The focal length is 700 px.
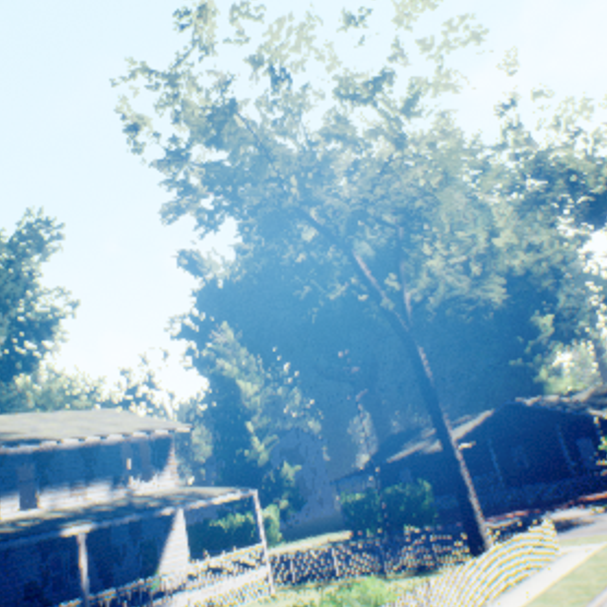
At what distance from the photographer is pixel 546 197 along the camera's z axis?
54637 mm

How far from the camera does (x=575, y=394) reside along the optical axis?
59338 millimetres

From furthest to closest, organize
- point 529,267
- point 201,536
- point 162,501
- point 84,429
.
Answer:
point 529,267 → point 201,536 → point 84,429 → point 162,501

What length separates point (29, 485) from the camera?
3107 centimetres

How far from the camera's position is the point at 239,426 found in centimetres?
6322

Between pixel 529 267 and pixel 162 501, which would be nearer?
pixel 162 501

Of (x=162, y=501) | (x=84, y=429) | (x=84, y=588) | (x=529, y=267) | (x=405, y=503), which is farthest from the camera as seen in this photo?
(x=529, y=267)

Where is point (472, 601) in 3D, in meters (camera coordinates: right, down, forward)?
(4.68, 8.24, 21.89)

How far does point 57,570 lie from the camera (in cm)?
3120

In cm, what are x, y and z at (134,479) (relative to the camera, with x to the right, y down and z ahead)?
(-940, 930, 3946)

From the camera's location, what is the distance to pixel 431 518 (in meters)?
49.7

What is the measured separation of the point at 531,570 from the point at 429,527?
22.6 m

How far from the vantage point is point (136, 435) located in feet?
119

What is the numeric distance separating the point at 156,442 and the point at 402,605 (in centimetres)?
2082

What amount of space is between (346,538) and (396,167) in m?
33.7

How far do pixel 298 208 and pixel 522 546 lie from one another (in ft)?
47.8

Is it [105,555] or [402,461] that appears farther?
[402,461]

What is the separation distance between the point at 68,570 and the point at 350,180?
2052cm

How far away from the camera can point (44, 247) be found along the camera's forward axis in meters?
52.9

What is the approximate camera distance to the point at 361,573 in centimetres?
3298

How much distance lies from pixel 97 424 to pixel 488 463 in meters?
34.5

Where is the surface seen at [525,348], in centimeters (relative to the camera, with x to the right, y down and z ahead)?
(2399, 429, 8061)

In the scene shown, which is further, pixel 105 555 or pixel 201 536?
pixel 201 536
